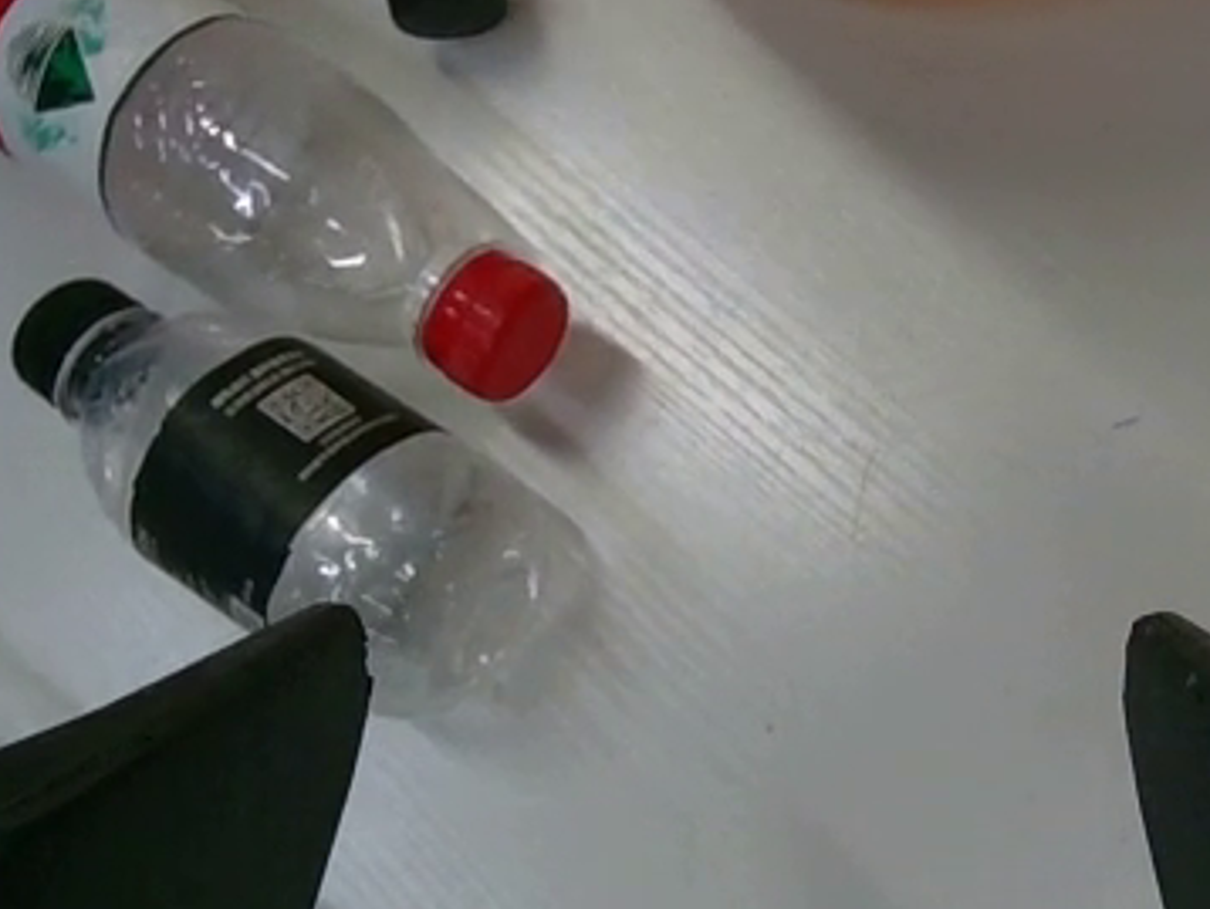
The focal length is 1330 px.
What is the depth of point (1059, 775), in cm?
29.6
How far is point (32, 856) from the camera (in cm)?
8.6
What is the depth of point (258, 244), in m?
0.302
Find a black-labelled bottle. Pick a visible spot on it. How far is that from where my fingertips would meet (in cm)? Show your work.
Where the fingertips would meet: at (738, 641), depth ≈ 14.9 cm
Black-labelled bottle: at (261, 471), depth ≈ 27.8 cm
Forward = object depth − fingertip depth = 27.8 − 14.9 = 12.9 cm
Right of the fingertips ≈ -10.5 cm
Down from the fingertips ≈ -1.9 cm
Total distance = √(forward² + right² + down²) = √(12.9² + (-10.5)² + (-1.9)²) = 16.7 cm
